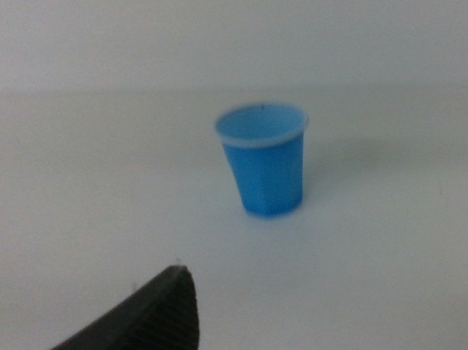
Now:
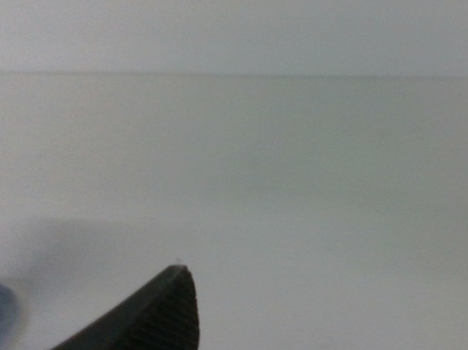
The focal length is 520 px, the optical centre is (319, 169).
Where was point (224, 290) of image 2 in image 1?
[152, 228]
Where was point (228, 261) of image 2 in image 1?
[159, 209]
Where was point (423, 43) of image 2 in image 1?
[351, 50]
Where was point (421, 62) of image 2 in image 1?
[350, 69]
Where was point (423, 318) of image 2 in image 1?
[350, 238]
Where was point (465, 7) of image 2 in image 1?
[384, 14]
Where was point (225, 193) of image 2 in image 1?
[161, 164]
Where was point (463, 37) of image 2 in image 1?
[386, 43]
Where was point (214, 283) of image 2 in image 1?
[143, 224]
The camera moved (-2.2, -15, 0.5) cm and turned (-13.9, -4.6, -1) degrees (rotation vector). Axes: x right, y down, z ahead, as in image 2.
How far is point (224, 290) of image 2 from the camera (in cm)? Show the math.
Same point in image 1: (152, 228)
Lens distortion: small
With the camera's turn undone = (152, 228) rotated by (13.9, 4.6, 1) degrees = (197, 99)
Shift in y = 99 − 290 = -191 px
Pixels from centre = 99 − 169 = -70 px
Depth = (focal length × move down − pixels from centre × move ahead) / shift = (520 × (-15) − (-70) × 0.5) / (-191) = (-7800 − (-35)) / (-191) = -7765 / (-191) = 40.7 cm
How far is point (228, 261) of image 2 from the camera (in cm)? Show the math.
Same point in image 1: (159, 209)
Lens distortion: small
With the camera's turn undone = (159, 209) rotated by (13.9, 4.6, 1) degrees = (203, 80)
Shift in y = 80 − 261 = -181 px
Pixels from centre = 80 − 169 = -89 px
Depth = (focal length × move down − pixels from centre × move ahead) / shift = (520 × (-15) − (-89) × 0.5) / (-181) = (-7800 − (-44.5)) / (-181) = -7755.5 / (-181) = 42.8 cm
